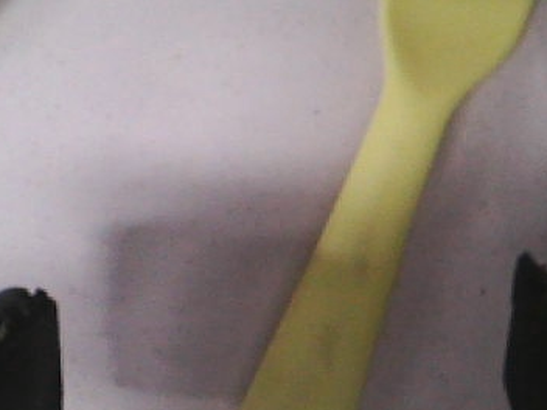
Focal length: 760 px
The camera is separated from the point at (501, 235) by fourteen centimetres.
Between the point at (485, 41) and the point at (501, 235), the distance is four centimetres.
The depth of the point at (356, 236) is fourteen centimetres.
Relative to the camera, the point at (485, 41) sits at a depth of thirteen centimetres.
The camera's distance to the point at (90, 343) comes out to fifteen centimetres.
